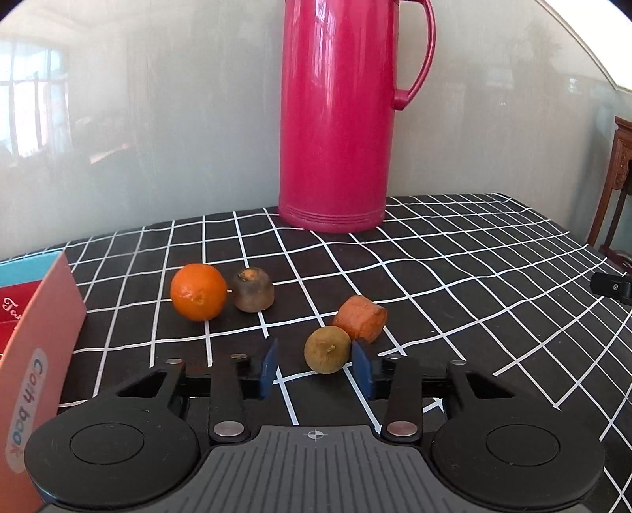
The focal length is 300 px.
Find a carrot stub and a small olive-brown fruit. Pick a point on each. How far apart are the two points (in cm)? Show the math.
Carrot stub: pixel (360, 317), depth: about 16.9 cm
Small olive-brown fruit: pixel (327, 349), depth: about 15.5 cm
Gap across the image: about 2.5 cm
Depth gap = 16.9 - 15.5 = 1.4 cm
Straight-line distance = sqrt(gap across the image^2 + depth gap^2) = sqrt(2.5^2 + 1.4^2) = 2.9 cm
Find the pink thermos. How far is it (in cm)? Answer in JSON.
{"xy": [336, 118], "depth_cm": 26.5}
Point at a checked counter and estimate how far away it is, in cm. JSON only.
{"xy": [454, 276], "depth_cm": 25.6}
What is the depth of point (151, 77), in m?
0.27
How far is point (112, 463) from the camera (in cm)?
4.0
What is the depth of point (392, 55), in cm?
24.5
